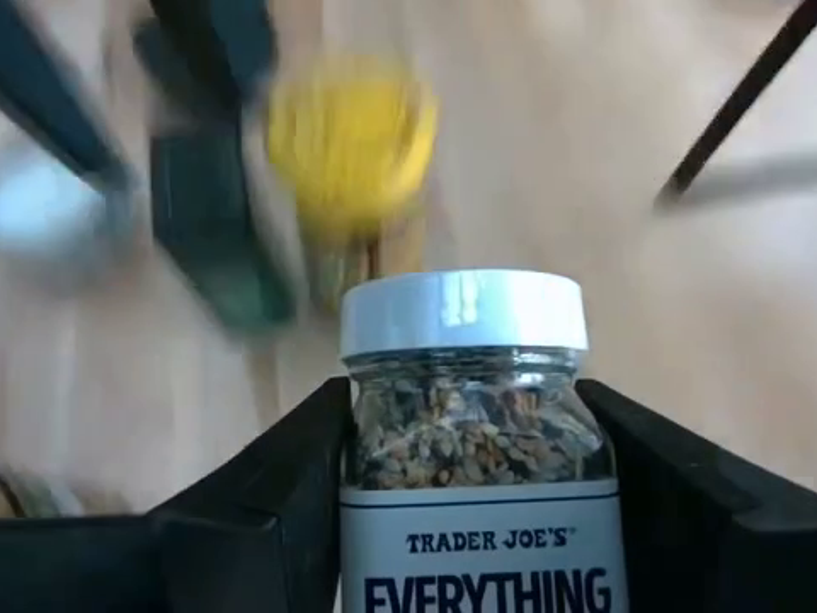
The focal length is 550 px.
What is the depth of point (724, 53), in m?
0.34
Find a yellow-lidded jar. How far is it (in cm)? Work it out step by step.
Pixel: (349, 126)
Edge pixels: (297, 197), (432, 155)
Size in the image = sqrt((432 - 297)**2 + (197 - 155)**2) = 141 px
True size ~ 4.1 cm
Distance = focal length * true size / size in the image = 550 * 4.1 / 141 = 16.0 cm
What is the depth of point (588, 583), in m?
0.08
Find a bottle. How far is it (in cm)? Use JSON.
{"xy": [482, 508], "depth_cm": 8.1}
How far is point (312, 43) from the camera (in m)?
0.33
